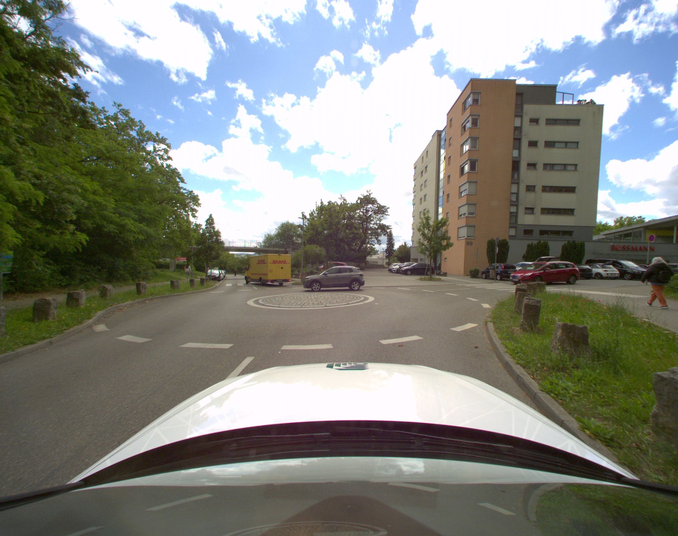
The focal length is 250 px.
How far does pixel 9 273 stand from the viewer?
31.3 ft

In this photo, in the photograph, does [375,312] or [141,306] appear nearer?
[375,312]

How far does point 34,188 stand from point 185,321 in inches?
185

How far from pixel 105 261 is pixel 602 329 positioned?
22850 mm

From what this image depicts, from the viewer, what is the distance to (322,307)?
9.48 m

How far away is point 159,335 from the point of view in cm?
571

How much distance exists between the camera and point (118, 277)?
1739 centimetres

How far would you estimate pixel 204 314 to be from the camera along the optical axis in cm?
834

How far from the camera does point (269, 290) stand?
16.8 m

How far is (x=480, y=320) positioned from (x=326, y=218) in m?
22.1

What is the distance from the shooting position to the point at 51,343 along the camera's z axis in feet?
16.7

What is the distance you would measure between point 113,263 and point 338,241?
58.8 feet

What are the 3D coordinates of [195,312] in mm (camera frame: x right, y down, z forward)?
(-5171, 1565, 8817)

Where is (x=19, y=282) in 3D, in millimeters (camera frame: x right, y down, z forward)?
(-12886, 634, 10073)

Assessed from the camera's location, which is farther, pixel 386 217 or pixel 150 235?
pixel 386 217

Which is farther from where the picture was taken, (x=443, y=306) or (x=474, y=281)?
(x=474, y=281)

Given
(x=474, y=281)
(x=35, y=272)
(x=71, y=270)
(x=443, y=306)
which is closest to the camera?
(x=443, y=306)

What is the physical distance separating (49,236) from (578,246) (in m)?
39.9

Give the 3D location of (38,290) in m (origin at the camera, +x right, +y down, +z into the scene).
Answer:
(-13.17, 1.01, 10.94)

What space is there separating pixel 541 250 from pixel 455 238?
397 inches

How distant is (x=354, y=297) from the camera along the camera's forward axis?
11871mm

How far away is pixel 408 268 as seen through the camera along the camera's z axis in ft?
109

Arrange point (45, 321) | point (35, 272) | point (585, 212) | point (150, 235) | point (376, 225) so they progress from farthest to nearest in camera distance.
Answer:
point (376, 225) > point (585, 212) > point (150, 235) > point (35, 272) > point (45, 321)
